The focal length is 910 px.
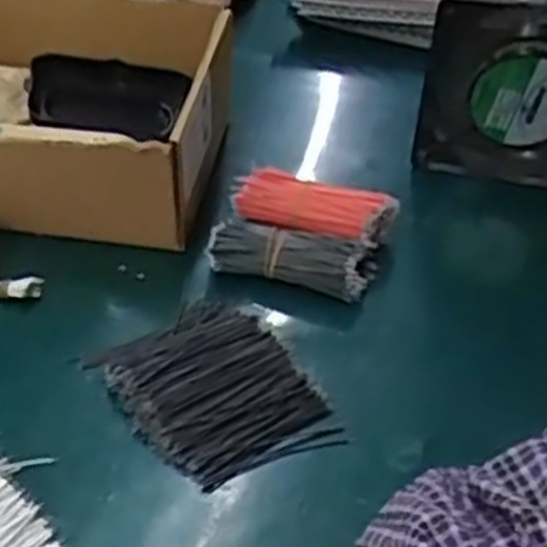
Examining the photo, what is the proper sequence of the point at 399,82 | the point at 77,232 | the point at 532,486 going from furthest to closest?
the point at 399,82, the point at 77,232, the point at 532,486

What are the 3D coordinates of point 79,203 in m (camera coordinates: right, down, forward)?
(-0.121, -0.043, 0.568)

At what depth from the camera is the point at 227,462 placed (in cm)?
46.4

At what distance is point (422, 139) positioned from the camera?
651 mm

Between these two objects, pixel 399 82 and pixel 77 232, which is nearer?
pixel 77 232

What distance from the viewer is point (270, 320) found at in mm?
539

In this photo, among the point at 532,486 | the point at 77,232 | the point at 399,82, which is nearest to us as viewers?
the point at 532,486

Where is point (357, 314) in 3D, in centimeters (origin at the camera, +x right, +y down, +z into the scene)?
(4.8, 2.6, 55.3)

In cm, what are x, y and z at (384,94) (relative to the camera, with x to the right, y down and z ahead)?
(8.1, -13.2, 73.9)

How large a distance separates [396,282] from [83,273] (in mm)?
195

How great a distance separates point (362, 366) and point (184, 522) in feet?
0.479

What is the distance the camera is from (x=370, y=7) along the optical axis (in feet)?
2.508

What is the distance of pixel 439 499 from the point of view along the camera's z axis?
35.5cm

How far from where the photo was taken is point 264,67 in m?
0.770

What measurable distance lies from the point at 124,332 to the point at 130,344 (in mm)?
15

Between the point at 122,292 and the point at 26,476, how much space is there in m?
0.149

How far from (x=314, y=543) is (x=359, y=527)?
0.025 m

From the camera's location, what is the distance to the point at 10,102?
633 mm

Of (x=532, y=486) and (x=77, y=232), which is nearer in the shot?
(x=532, y=486)

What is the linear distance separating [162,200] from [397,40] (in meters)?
0.304

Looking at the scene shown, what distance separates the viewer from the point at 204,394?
0.483 meters

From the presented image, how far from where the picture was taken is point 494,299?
2.004 ft
